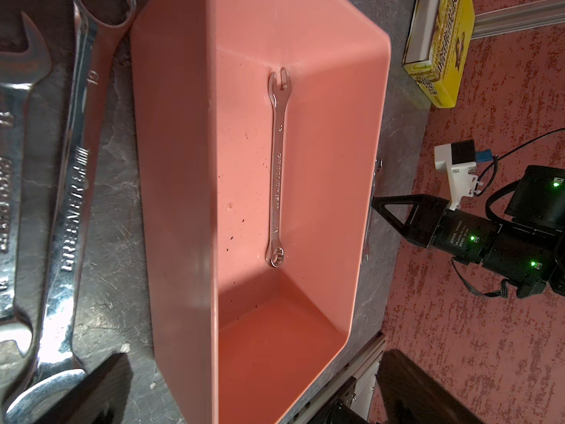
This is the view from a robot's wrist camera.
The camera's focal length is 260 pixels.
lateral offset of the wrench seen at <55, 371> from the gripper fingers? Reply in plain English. With respect to the gripper tips, the lateral displacement of the wrench seen at <55, 371> is 110 mm to the left.
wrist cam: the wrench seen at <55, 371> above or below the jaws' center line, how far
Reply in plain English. The gripper's vertical error to the wrench seen at <55, 371>, expressed in its own frame, is 49 mm down.
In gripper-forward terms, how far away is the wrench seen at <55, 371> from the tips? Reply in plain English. The along-axis distance from the fingertips to the wrench seen at <55, 371> works out to 30 mm.
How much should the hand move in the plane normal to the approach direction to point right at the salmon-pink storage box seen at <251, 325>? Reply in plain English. The in-plane displacement from the gripper axis to the salmon-pink storage box seen at <251, 325> amounts to 3 mm to the left and 114 mm down.
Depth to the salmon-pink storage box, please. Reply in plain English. The camera's distance to the salmon-pink storage box comes out to 251 mm.
